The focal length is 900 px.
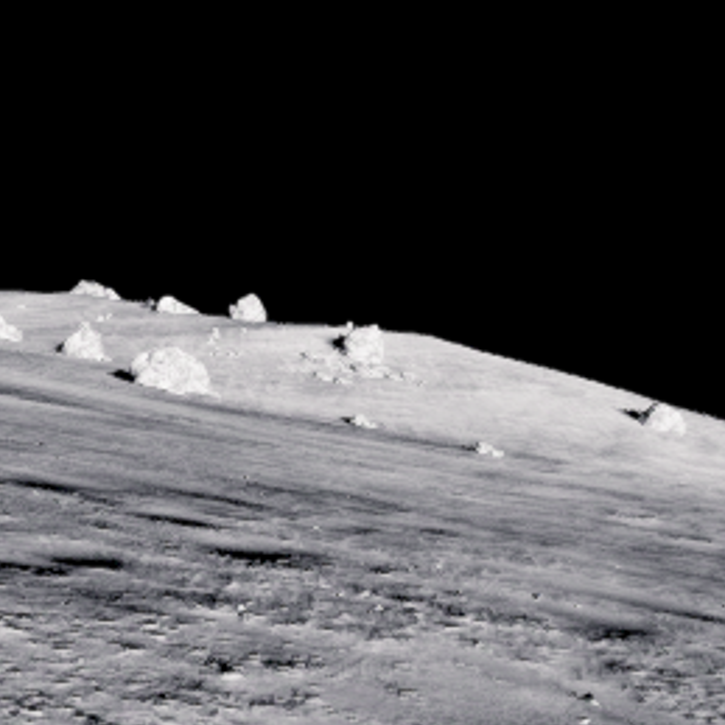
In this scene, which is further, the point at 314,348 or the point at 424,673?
the point at 314,348

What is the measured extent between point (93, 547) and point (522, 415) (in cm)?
6132

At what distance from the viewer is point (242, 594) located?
4.05 meters

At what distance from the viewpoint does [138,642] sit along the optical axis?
292cm

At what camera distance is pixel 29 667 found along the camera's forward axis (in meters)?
2.44

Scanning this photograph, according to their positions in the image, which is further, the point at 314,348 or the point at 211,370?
the point at 314,348

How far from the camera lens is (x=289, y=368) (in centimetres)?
6393

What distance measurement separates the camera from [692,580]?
9.67 m

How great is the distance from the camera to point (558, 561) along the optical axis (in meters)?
8.68

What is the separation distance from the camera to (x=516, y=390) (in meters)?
72.2

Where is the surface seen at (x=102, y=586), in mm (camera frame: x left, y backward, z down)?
(1109, -3640, 968)

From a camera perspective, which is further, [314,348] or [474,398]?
[314,348]

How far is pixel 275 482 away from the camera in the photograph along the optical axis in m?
11.4

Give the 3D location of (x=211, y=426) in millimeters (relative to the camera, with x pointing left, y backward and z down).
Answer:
(3984, -23066, 1847)

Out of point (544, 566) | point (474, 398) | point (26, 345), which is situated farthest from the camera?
point (474, 398)

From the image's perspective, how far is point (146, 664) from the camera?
2692 mm

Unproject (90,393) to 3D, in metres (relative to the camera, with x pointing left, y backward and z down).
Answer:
(8.33, -26.98, 1.14)

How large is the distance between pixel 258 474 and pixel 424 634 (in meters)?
8.56

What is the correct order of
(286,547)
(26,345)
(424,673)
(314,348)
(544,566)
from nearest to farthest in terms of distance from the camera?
1. (424,673)
2. (286,547)
3. (544,566)
4. (26,345)
5. (314,348)

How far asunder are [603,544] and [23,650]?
36.1 ft

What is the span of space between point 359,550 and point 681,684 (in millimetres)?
2883

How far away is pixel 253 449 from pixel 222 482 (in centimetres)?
827

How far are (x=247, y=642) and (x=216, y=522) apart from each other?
3.30 metres
